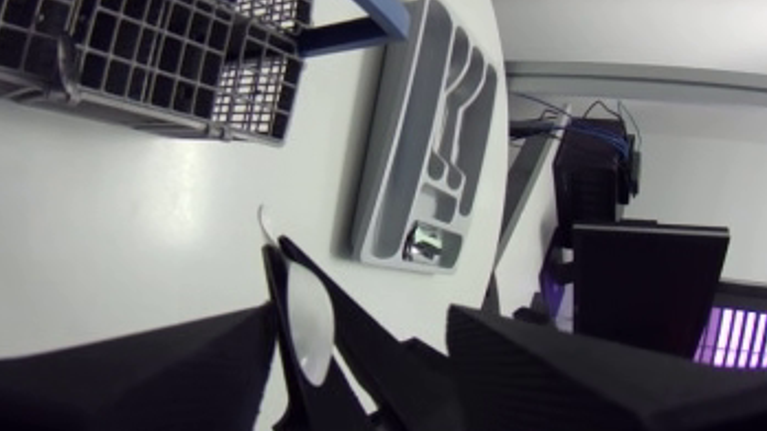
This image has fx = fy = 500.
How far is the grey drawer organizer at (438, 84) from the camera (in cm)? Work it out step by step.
Real size: about 35.6 cm
Edge pixels: (404, 267), (451, 17)
Size in pixels = sqrt((451 - 404)^2 + (267 - 17)^2) = 254 px
Depth = focal length * real size / size in pixels = 500 * 35.6 / 254 = 70.1 cm
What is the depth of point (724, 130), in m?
1.75
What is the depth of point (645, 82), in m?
0.87
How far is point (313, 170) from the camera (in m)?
0.54
